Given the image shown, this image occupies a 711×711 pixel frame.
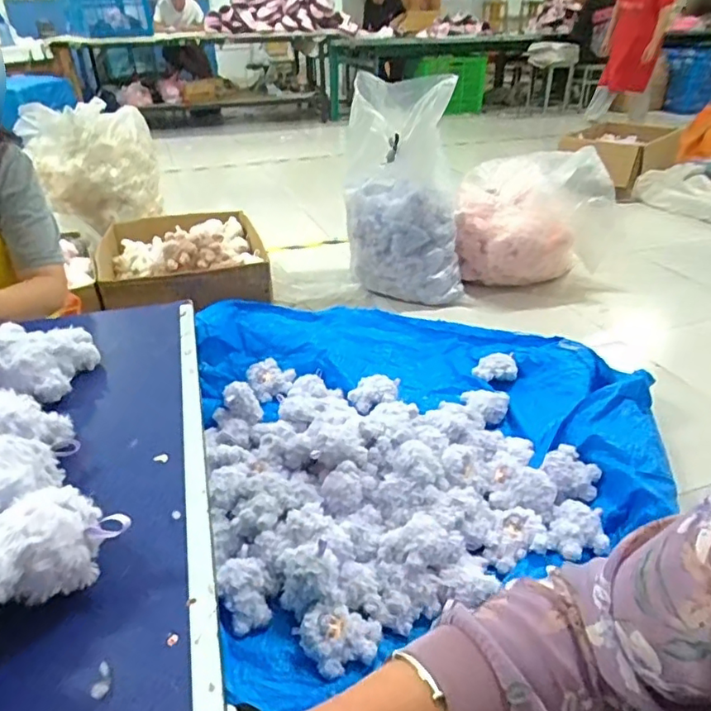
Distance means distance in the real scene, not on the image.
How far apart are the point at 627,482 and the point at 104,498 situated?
3.303 feet

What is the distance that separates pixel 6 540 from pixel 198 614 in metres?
0.145

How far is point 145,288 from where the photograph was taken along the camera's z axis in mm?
1607

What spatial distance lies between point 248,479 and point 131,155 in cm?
137.4

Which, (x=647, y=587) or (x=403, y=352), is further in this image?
(x=403, y=352)

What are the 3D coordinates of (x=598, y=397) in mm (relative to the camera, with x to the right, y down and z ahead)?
(581, 100, 1330)

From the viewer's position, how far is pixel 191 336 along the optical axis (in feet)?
2.475

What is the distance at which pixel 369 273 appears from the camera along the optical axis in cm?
192.6

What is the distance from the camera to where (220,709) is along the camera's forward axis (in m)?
0.358

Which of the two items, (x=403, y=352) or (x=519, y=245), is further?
(x=519, y=245)

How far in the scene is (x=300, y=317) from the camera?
1.627 m

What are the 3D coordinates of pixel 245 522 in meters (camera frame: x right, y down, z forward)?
(-0.211, 0.320, 1.061)

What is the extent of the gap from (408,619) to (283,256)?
1557 mm

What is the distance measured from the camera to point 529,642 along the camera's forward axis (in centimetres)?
33.4

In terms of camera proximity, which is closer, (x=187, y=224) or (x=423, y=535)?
(x=423, y=535)

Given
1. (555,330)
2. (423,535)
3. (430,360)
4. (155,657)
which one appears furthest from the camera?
(555,330)

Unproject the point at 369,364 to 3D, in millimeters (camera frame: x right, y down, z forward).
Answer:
(38, 24, 1562)

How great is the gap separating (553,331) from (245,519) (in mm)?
1422

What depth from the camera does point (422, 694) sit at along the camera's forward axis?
30.0 cm

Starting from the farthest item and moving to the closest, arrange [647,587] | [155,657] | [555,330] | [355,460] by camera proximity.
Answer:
[555,330] > [355,460] > [155,657] > [647,587]

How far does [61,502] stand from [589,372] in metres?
1.305

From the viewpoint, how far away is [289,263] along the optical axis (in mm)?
2239

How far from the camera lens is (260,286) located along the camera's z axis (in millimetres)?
1590
